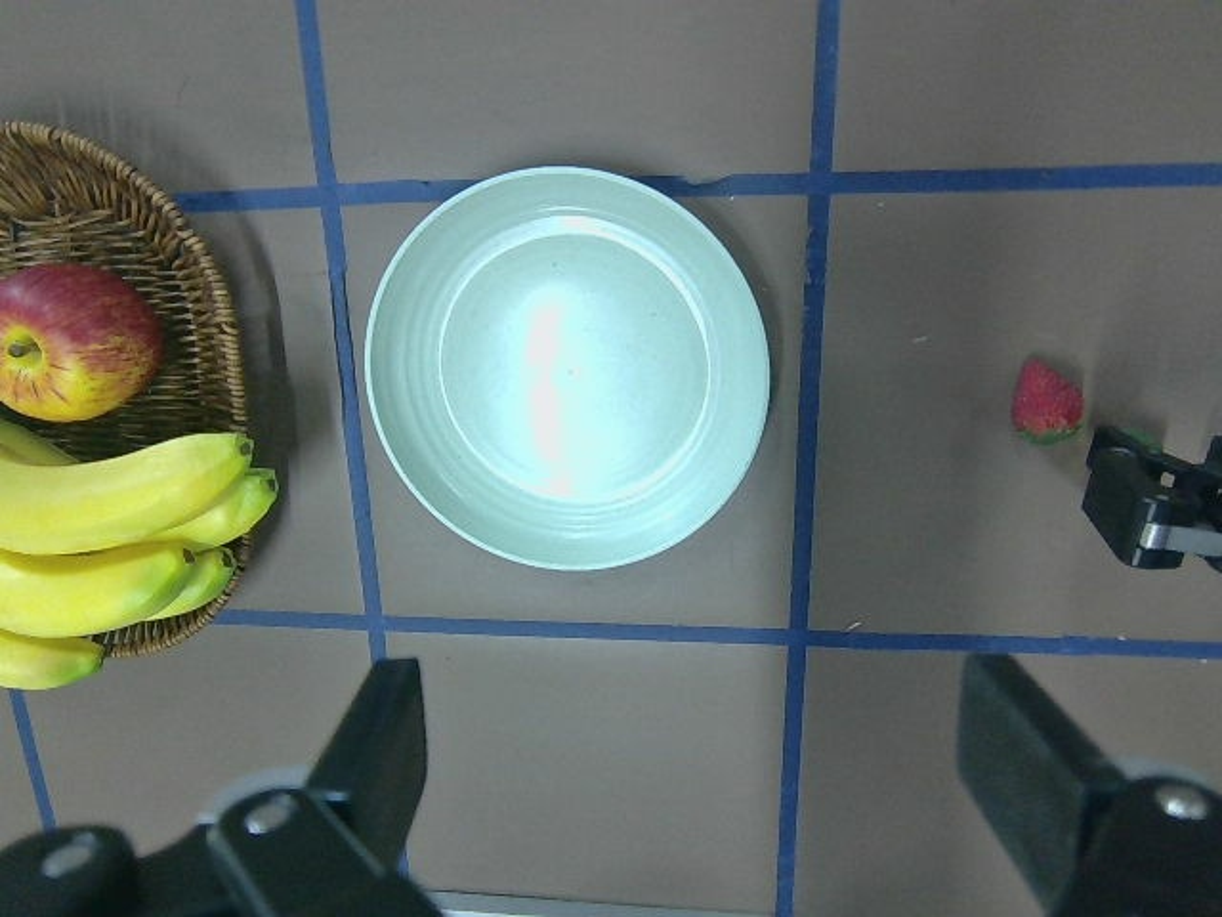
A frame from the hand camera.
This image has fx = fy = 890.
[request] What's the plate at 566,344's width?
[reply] The plate at 566,344: about 19.6 centimetres.
